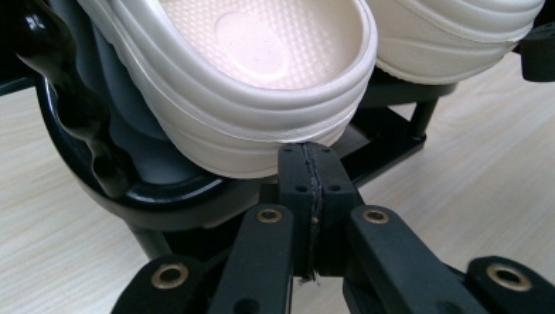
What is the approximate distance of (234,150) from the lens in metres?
0.11

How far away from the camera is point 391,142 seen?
29.4cm

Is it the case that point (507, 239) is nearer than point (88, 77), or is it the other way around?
point (88, 77)

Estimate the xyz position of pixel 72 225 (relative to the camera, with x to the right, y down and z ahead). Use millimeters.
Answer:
(-166, 56, 248)

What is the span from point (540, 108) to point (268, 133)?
398 millimetres

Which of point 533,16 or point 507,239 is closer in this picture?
point 533,16

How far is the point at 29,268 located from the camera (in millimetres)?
224

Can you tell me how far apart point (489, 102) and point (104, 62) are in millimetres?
395

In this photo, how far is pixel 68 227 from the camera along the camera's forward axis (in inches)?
9.72

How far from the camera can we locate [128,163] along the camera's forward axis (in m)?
0.13

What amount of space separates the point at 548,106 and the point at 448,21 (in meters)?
0.32

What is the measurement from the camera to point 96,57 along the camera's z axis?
0.553 ft

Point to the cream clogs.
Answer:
(261,75)

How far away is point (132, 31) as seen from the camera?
3.51 inches

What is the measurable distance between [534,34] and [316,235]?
155 mm

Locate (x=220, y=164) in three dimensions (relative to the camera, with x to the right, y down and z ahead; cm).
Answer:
(-2.3, 0.3, 12.2)

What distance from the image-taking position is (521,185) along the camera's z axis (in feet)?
0.90

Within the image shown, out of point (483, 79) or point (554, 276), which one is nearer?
point (554, 276)
